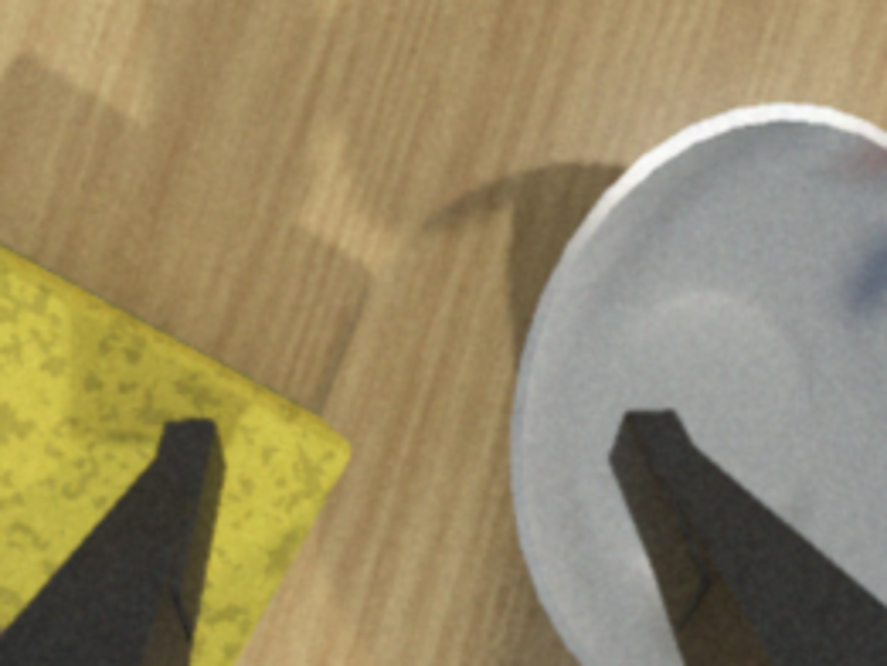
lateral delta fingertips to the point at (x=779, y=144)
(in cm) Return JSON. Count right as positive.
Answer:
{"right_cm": 9.8}
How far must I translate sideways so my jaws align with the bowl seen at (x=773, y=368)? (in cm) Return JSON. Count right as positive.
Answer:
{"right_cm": 11.8}
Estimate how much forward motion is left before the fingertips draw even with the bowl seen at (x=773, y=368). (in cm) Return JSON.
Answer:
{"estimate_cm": 6.6}
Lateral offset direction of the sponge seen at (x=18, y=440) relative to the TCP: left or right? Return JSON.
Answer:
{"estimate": "left"}
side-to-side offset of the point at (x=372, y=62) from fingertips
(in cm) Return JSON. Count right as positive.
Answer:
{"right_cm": -0.6}
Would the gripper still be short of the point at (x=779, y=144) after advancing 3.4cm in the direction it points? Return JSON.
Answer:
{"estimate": true}
